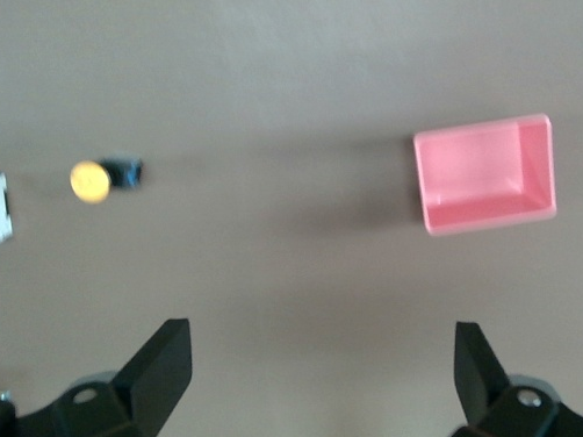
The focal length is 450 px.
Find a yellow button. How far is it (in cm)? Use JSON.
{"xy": [90, 181], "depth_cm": 46.5}
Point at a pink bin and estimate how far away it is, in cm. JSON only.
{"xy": [484, 172], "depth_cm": 55.2}
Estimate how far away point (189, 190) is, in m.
0.546
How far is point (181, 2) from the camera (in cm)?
50.2
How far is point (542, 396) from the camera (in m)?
0.104
